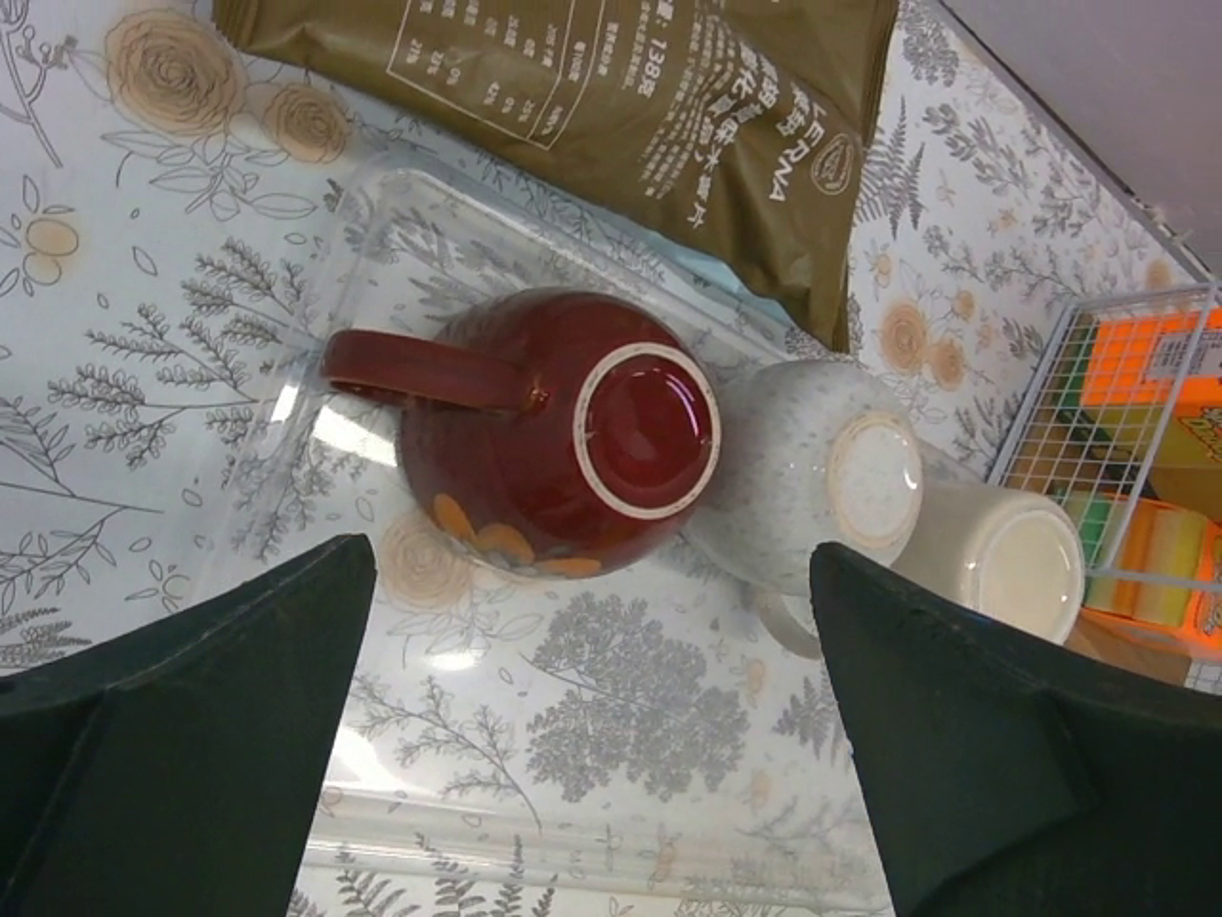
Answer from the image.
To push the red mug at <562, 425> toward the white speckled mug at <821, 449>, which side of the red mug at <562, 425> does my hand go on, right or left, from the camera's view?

left

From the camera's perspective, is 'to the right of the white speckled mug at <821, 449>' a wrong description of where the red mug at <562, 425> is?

yes

